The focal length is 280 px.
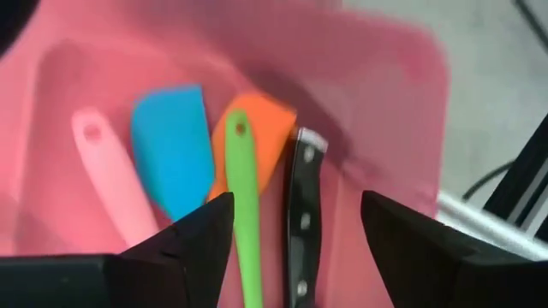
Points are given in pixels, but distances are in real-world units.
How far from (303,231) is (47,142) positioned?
14.4 cm

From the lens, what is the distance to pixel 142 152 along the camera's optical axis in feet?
0.48

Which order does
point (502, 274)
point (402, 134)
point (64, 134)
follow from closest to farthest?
point (502, 274) < point (64, 134) < point (402, 134)

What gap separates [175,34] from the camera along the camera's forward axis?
0.502ft

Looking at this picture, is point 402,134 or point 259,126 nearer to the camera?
point 259,126

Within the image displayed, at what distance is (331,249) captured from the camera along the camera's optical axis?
17.8cm

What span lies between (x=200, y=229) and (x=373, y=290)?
16.1 centimetres

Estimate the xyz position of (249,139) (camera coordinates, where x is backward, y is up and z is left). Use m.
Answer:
(-0.157, 0.010, 0.015)

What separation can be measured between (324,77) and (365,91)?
3.1cm

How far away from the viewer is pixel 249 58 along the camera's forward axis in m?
0.16

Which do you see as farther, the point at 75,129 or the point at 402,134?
the point at 402,134

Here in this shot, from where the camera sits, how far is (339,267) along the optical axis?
180 mm

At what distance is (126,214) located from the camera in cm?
14.5

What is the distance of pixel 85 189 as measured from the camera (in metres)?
0.14

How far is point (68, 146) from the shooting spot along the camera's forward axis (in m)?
0.14

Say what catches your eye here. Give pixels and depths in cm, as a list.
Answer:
- black-handled knife (300, 231): 16.6 cm

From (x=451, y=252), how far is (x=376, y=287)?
14.6cm

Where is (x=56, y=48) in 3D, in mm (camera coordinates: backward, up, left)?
(-138, 55, 111)
